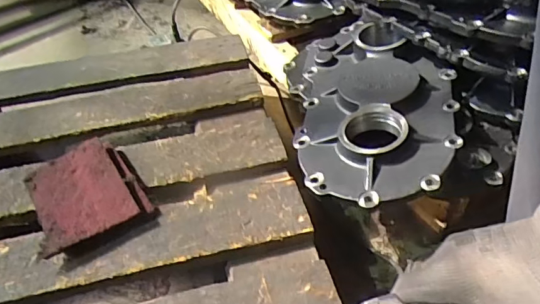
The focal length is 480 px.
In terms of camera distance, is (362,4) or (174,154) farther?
(362,4)

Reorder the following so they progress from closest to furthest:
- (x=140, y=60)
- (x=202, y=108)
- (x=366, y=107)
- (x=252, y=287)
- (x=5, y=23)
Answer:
(x=252, y=287), (x=366, y=107), (x=202, y=108), (x=140, y=60), (x=5, y=23)

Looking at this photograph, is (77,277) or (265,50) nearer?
(77,277)

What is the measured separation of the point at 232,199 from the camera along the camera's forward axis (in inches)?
22.88

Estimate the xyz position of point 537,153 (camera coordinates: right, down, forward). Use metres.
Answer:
(0.260, 0.002, 0.461)

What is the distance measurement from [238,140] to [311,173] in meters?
0.125

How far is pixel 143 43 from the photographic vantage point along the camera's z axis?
44.37 inches

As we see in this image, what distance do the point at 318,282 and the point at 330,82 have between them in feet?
1.202

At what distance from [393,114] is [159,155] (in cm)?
31.7

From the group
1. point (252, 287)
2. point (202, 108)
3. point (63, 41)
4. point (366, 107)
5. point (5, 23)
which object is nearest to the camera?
point (252, 287)

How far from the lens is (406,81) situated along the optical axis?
666mm

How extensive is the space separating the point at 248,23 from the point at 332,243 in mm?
528

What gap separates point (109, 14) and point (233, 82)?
65.1 cm

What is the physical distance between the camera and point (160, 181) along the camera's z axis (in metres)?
0.616

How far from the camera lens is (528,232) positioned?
303mm

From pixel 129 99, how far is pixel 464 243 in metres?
0.556

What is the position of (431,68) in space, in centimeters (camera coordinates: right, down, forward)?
(23.6, -12.2, 69.7)

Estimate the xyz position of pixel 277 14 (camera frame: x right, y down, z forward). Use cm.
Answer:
(1.4, -26.8, 93.2)

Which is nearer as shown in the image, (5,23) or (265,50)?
(265,50)

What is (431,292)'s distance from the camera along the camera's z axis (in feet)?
1.073

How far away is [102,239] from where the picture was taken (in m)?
0.544

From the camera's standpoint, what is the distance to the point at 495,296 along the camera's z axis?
297 millimetres

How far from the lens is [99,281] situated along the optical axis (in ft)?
1.679
